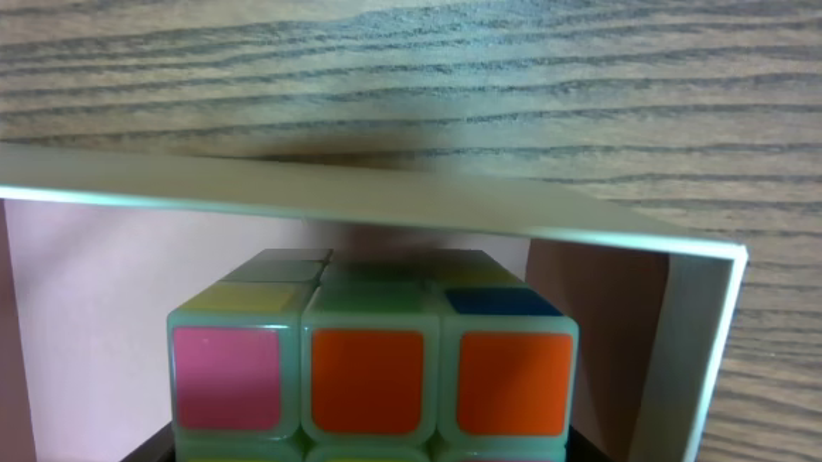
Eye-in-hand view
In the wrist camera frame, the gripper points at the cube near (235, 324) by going up.
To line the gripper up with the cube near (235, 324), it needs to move 0.7 inches left.
